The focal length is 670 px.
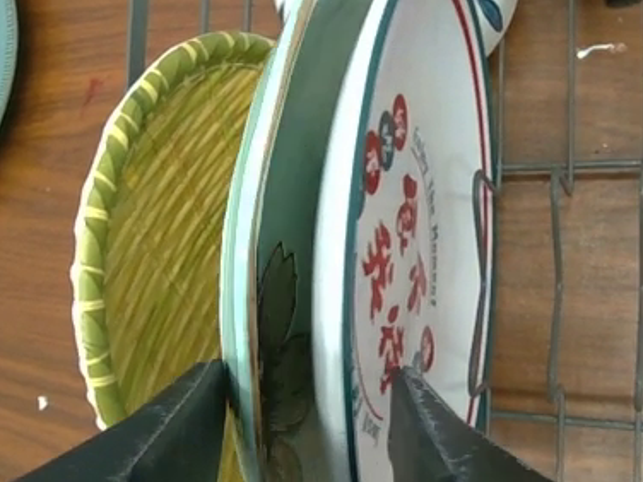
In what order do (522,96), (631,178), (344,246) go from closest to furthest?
(344,246) → (631,178) → (522,96)

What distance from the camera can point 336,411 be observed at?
136mm

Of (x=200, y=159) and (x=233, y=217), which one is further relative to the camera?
(x=200, y=159)

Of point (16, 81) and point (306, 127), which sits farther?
point (16, 81)

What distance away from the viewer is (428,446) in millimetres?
98

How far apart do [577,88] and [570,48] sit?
18 mm

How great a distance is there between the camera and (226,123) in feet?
0.772

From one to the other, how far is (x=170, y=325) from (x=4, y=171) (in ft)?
0.901

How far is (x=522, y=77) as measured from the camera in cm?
31.7

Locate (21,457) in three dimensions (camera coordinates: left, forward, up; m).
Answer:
(0.182, 0.402, -0.131)

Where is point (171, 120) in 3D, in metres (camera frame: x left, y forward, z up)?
(0.045, 0.207, 0.037)

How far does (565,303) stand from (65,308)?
28.2 centimetres

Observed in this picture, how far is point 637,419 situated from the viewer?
281 mm

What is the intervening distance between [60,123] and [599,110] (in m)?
0.307

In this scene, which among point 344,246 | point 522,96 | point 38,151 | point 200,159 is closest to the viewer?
point 344,246

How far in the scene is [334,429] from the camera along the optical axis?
13.6cm

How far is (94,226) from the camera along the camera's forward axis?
6.93 inches

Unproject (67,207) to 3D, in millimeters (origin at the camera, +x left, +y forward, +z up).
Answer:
(152, 406, 20)

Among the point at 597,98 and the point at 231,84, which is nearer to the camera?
the point at 231,84

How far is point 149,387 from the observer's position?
199 mm

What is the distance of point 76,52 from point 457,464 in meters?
0.395

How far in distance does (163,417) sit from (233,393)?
35 mm

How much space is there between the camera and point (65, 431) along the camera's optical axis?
0.392 m
